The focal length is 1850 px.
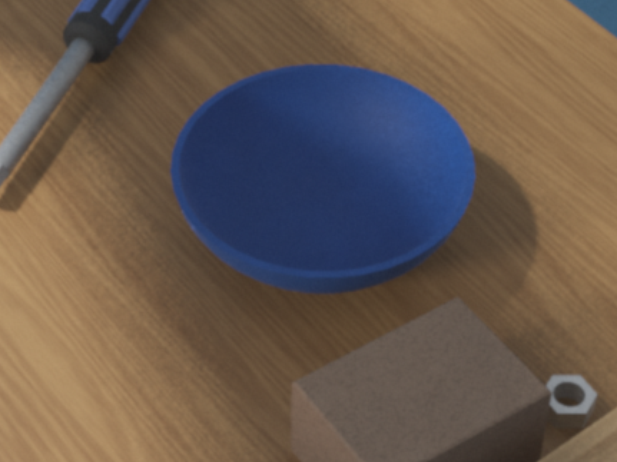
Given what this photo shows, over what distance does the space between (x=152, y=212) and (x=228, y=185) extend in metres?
0.030

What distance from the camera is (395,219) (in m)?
0.681

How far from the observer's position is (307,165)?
699 millimetres

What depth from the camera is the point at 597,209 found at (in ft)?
2.267

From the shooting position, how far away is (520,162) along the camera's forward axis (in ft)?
2.322

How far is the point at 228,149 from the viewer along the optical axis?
68.9 cm

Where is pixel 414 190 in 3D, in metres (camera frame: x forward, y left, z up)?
(0.685, -0.039, 0.015)

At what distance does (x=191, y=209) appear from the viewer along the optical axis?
0.644m

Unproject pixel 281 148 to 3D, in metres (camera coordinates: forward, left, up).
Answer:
(0.699, 0.010, 0.031)

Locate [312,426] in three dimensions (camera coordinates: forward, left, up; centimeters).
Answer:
(58.7, -0.1, -6.2)

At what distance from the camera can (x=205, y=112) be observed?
0.678 m

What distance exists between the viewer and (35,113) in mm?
700

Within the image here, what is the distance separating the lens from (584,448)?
580 mm
